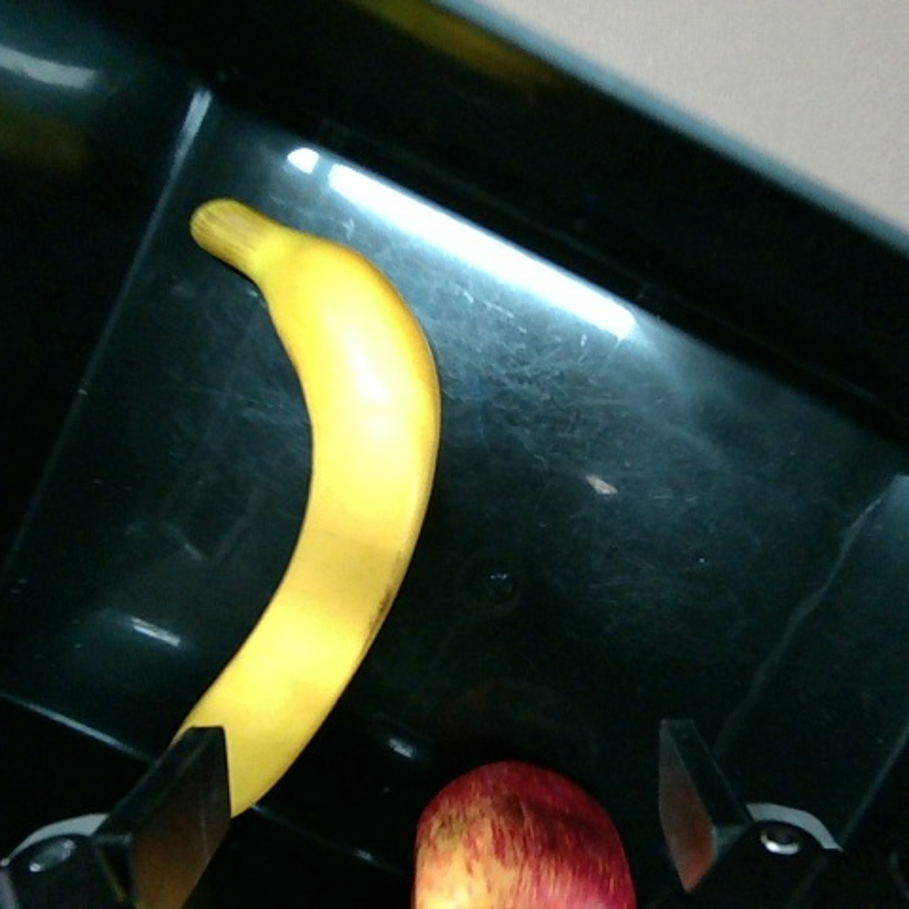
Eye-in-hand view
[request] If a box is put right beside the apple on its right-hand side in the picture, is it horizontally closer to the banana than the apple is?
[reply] No.
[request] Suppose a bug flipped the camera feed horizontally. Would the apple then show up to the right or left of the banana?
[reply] Left.
